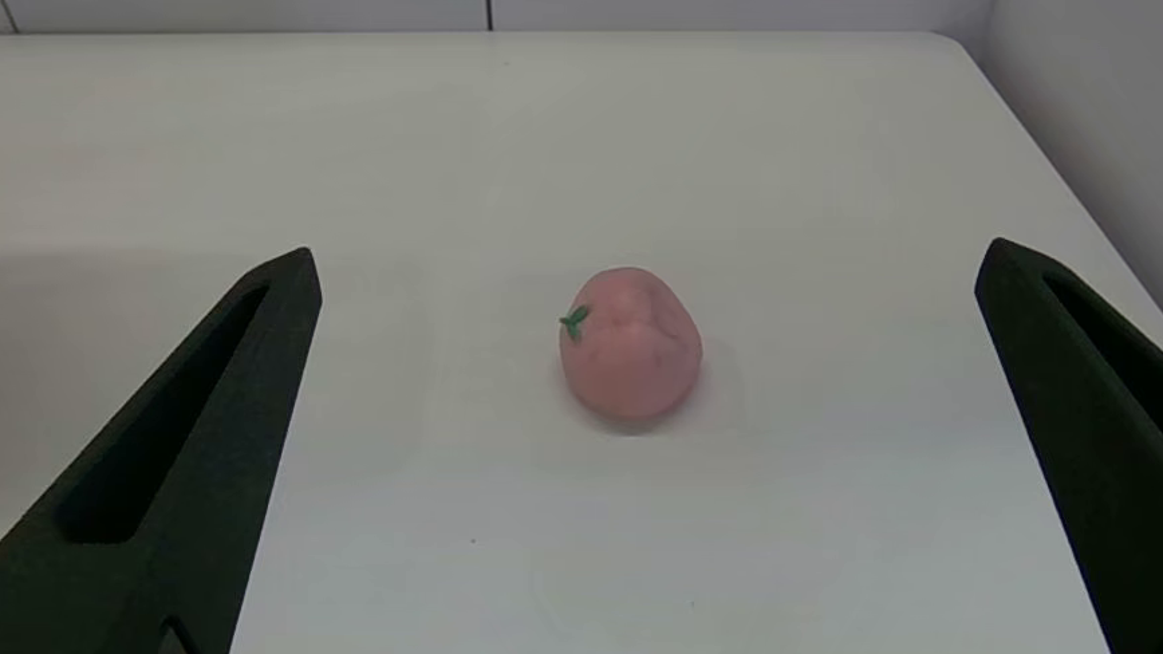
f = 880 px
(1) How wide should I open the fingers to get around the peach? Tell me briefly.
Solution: It measures about 7.8 cm.
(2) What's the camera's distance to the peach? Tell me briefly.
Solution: Estimated at 44.2 cm.
